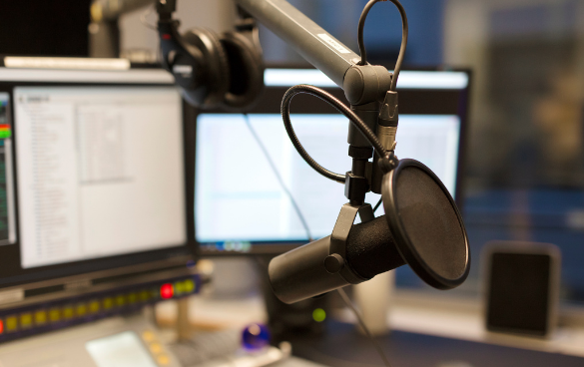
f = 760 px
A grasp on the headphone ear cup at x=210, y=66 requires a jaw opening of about 0.070 m.
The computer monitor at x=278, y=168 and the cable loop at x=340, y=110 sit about 0.653 m from each other.
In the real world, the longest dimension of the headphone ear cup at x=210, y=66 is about 0.105 m.
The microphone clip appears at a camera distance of 0.758 m.
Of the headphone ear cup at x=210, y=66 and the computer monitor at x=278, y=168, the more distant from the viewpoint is the computer monitor.
